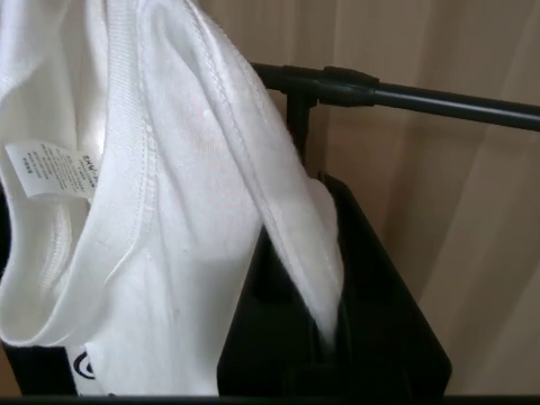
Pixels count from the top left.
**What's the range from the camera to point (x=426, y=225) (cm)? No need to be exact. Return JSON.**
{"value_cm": 68}

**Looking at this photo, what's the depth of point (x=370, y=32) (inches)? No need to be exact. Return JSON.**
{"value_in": 21}

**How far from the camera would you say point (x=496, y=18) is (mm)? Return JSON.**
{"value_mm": 456}

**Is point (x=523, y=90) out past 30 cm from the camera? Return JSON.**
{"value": true}

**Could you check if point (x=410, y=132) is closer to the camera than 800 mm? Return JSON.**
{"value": true}

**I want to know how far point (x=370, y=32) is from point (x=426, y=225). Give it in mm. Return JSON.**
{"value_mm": 366}

